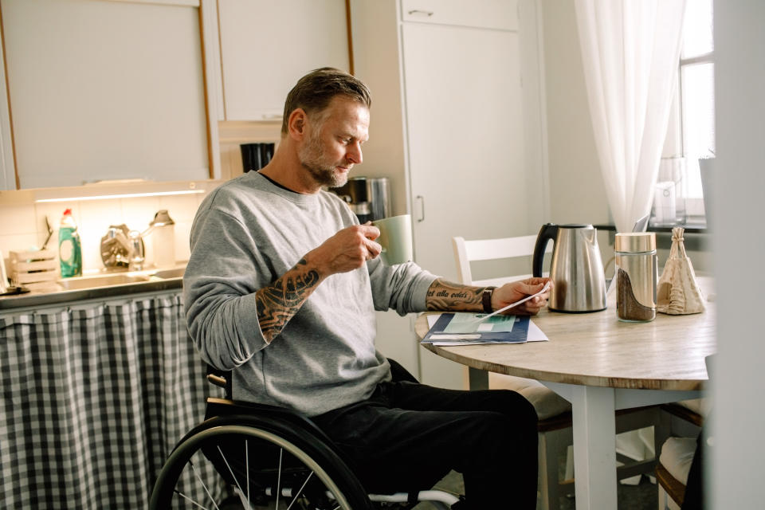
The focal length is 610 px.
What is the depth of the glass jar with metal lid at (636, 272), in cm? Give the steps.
Edges: (635, 232), (637, 322)
Real span ≈ 19.5 cm
Span in the image = sqrt((637 - 635)^2 + (322 - 232)^2) = 90 px
Distance from the camera = focal length * real span / span in the image = 610 * 19.5 / 90 = 132.2 cm
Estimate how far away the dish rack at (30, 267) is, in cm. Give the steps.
Edges: (7, 269), (59, 269)
Real span ≈ 20.3 cm
Span in the image = 59 - 7 = 52 px
Distance from the camera = focal length * real span / span in the image = 610 * 20.3 / 52 = 238.1 cm
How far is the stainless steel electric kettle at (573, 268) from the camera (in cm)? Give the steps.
Edges: (569, 225), (569, 313)
Real span ≈ 20.8 cm
Span in the image = 313 - 225 = 88 px
Distance from the camera = focal length * real span / span in the image = 610 * 20.8 / 88 = 144.2 cm
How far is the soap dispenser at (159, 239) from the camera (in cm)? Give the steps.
Edges: (159, 209), (160, 268)
Real span ≈ 27.4 cm
Span in the image = sqrt((160 - 159)^2 + (268 - 209)^2) = 59 px
Distance from the camera = focal length * real span / span in the image = 610 * 27.4 / 59 = 283.3 cm
